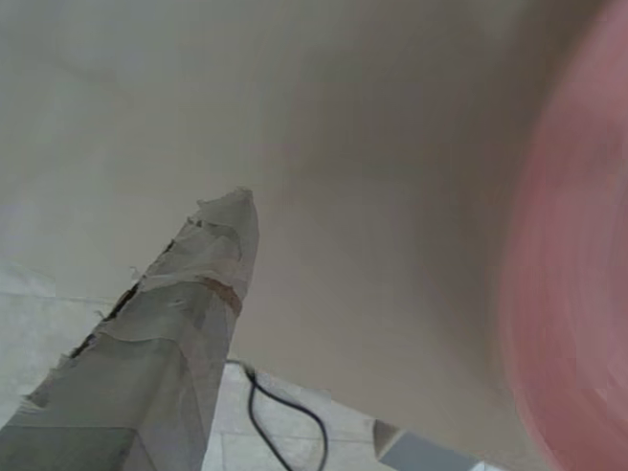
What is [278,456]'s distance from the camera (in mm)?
1471

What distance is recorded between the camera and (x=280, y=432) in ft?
4.704

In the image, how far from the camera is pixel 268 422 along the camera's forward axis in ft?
4.668

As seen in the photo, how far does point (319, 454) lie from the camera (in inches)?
57.01

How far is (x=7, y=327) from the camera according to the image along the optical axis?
1392mm
